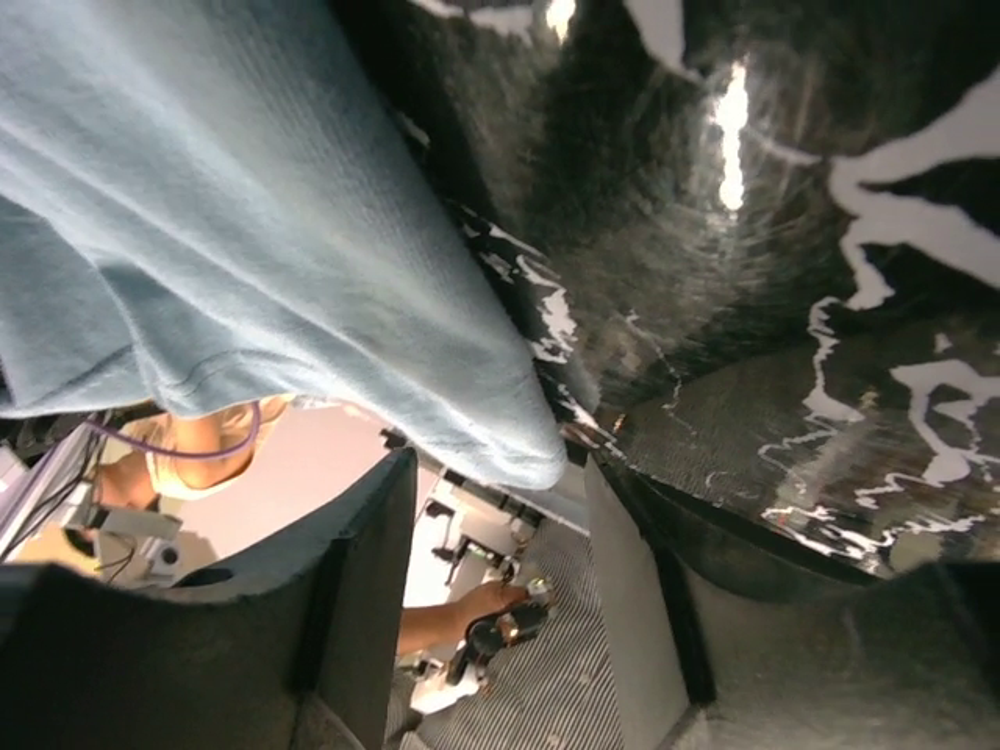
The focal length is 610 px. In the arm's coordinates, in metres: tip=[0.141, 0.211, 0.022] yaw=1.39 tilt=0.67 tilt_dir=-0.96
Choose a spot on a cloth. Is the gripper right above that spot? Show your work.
Cloth: at (227, 235)
Spot straight below the gripper: (537, 391)
Offset right in the image ≈ -0.042 m
Offset up in the image ≈ 0.075 m
Image right, in the arm's axes = (cos(yaw), sin(yaw)) = (cos(1.39), sin(1.39)) = (0.180, 0.984)
Image up, in the arm's axes = (-sin(yaw), cos(yaw)) = (-0.984, 0.180)
Move = offset right * image right + offset up * image up = -0.042 * (0.180, 0.984) + 0.075 * (-0.984, 0.180) = (-0.081, -0.028) m
Goal = tip + move = (0.141, 0.211) + (-0.081, -0.028) = (0.060, 0.183) m
Length of the move = sqrt((-0.081)^2 + (-0.028)^2) = 0.086 m
Lined up (within 0.02 m)? 0.086 >= 0.02, so no
